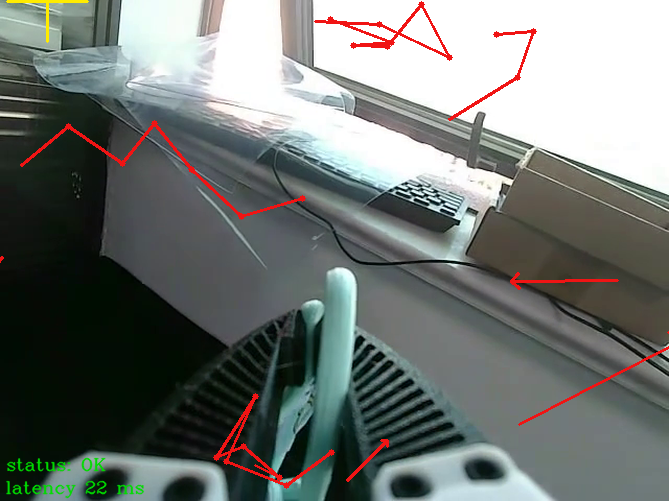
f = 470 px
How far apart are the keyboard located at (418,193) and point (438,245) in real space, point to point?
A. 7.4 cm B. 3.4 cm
A
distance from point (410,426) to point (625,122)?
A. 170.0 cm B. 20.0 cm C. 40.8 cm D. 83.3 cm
D
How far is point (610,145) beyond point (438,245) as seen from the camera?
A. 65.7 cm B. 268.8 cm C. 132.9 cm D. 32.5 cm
D
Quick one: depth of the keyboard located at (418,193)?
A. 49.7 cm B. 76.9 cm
A
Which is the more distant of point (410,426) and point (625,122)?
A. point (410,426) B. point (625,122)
B
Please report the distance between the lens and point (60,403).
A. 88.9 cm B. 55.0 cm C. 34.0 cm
B
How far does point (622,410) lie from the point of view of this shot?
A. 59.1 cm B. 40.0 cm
B
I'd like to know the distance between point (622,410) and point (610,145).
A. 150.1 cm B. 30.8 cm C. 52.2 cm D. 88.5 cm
C
